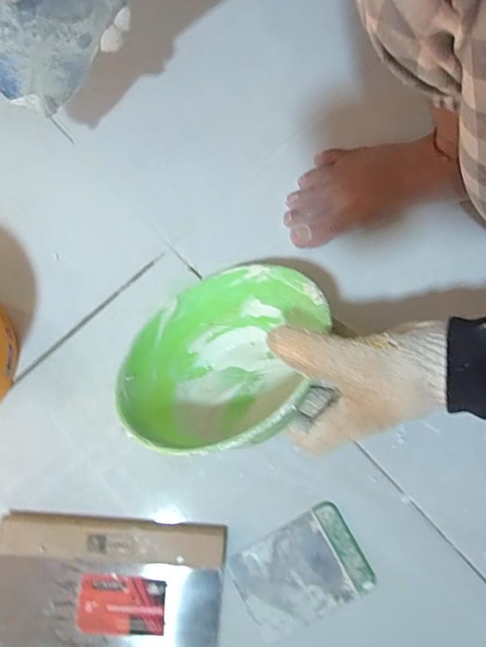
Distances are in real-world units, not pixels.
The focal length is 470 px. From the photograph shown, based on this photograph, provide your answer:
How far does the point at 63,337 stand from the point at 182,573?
0.789 feet

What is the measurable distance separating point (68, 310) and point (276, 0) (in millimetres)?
400

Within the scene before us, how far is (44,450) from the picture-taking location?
1.371ft

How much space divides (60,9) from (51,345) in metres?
0.274

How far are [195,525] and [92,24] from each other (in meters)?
0.429

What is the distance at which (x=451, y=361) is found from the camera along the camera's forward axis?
0.275 metres

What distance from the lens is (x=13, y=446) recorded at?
413 millimetres

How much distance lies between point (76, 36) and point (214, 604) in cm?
48.8

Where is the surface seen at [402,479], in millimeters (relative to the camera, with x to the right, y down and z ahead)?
(149, 146, 438)

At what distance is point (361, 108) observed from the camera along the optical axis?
49.9 centimetres

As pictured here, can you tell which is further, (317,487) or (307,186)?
(307,186)

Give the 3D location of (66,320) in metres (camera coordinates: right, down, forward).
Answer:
(-0.172, -0.003, 0.449)

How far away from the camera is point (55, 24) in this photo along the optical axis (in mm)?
355

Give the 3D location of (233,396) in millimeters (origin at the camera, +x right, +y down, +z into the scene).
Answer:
(-8, 61, 385)

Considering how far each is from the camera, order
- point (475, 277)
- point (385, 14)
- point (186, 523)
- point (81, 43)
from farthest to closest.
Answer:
point (475, 277) > point (186, 523) > point (81, 43) > point (385, 14)

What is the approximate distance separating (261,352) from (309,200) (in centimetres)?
16.4

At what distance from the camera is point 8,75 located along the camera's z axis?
361 mm

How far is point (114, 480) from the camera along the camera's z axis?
1.381ft

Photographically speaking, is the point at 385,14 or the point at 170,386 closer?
the point at 385,14

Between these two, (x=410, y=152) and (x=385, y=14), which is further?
(x=410, y=152)

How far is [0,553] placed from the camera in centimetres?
39.6

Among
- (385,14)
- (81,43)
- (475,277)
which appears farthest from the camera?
(475,277)

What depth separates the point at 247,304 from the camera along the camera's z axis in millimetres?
406
